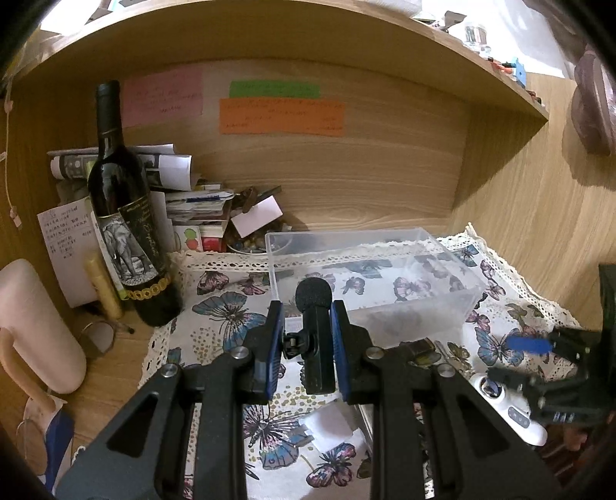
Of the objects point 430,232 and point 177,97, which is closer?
point 177,97

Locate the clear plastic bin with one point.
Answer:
[443, 250]

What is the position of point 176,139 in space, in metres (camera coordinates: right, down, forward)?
(-0.213, -0.177, 0.312)

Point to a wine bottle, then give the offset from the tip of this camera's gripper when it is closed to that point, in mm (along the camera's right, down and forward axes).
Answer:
(127, 215), offset (-176, -66, 49)

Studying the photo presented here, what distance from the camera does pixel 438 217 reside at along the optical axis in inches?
20.47

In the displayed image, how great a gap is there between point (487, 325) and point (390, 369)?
0.329 m

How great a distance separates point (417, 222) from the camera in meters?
0.513

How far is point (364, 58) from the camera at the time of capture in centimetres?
24.4

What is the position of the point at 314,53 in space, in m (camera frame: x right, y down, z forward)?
(0.009, -0.272, 0.247)

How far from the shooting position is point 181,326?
244mm

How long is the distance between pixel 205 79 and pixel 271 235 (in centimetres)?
27.2

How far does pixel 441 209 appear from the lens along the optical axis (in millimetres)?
509

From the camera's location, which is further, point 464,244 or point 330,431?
point 464,244

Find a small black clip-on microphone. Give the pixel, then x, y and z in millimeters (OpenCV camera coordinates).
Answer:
[315,327], at (3, 37, 106)

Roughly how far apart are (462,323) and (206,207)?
380 millimetres

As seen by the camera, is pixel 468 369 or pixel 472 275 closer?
pixel 468 369

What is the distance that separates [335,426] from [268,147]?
0.383 meters

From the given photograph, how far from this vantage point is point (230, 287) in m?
0.310

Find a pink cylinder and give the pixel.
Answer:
[35, 327]

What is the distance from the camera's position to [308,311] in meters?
0.113

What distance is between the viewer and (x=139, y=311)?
0.769 ft
